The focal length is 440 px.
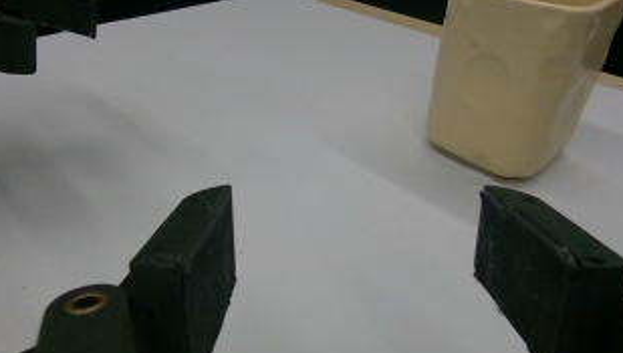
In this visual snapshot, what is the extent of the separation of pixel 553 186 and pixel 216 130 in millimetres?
236

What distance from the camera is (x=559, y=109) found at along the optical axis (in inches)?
9.61

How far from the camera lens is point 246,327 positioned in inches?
7.53

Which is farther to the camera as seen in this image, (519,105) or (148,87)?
(148,87)

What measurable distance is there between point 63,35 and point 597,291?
1.854 feet

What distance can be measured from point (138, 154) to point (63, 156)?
0.164ft

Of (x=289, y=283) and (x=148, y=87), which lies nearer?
(x=289, y=283)

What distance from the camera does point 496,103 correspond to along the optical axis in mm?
254

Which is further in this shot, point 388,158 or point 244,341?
point 388,158

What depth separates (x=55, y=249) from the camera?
23.0 cm

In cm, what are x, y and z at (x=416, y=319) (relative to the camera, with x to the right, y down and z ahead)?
(4.7, 6.4, 19.4)

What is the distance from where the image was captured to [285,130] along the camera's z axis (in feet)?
1.09

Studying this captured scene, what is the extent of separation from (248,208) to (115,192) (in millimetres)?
84

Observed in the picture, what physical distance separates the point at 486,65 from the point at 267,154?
0.492 feet

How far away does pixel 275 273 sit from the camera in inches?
8.52

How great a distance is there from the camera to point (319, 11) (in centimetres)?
58.8

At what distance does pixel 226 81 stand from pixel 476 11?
23.3 cm

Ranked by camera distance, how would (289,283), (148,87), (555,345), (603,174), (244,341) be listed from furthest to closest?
1. (148,87)
2. (603,174)
3. (289,283)
4. (244,341)
5. (555,345)

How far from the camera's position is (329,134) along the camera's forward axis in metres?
0.33

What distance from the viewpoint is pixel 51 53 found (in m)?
0.45

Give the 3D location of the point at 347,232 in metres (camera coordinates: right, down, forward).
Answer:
(0.020, 0.031, 0.241)

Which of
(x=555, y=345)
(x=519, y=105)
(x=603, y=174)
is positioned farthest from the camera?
(x=603, y=174)

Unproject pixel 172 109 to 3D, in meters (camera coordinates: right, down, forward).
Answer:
(-0.112, -0.054, 0.358)
